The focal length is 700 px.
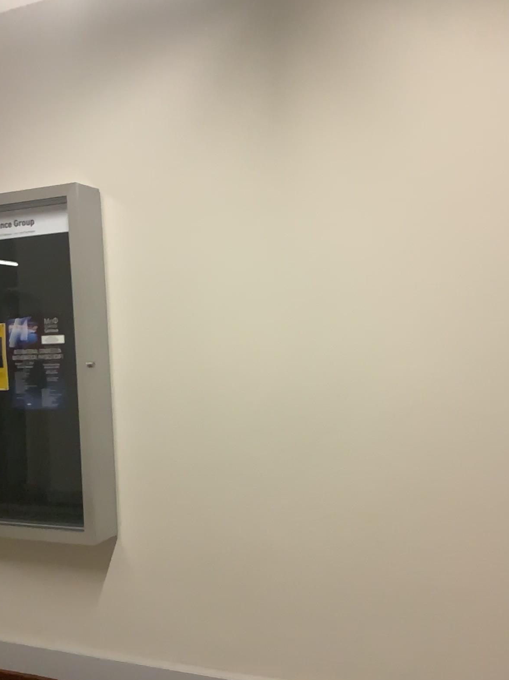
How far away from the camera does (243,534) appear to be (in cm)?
276

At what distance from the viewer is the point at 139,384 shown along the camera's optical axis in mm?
2930

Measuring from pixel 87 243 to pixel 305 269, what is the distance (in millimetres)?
910

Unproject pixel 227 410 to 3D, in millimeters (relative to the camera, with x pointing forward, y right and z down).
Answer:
(2767, -108, 280)

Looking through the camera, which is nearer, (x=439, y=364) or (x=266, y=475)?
(x=439, y=364)

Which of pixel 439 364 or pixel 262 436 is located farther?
pixel 262 436

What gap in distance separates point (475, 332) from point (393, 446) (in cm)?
50

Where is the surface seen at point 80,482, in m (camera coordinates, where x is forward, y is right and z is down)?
(2.96, -0.74, 0.61)

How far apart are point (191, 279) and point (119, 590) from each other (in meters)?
1.37

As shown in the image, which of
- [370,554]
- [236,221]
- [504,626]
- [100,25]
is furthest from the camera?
[100,25]

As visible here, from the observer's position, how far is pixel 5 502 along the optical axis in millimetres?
3143

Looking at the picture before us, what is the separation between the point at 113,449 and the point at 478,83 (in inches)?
79.0

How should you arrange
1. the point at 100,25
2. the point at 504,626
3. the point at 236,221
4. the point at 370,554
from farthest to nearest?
1. the point at 100,25
2. the point at 236,221
3. the point at 370,554
4. the point at 504,626

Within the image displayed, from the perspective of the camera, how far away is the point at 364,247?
2.53 meters

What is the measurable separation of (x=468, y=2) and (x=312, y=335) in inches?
49.5

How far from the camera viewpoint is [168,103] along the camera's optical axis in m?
2.83

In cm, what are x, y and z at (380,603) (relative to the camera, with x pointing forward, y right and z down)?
(254, 46, 96)

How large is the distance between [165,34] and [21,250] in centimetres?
109

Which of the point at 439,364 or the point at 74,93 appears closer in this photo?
the point at 439,364

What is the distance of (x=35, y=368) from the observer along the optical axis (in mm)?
3055

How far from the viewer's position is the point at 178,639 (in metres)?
2.89

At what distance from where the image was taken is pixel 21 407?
122 inches

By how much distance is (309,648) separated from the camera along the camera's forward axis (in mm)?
2660
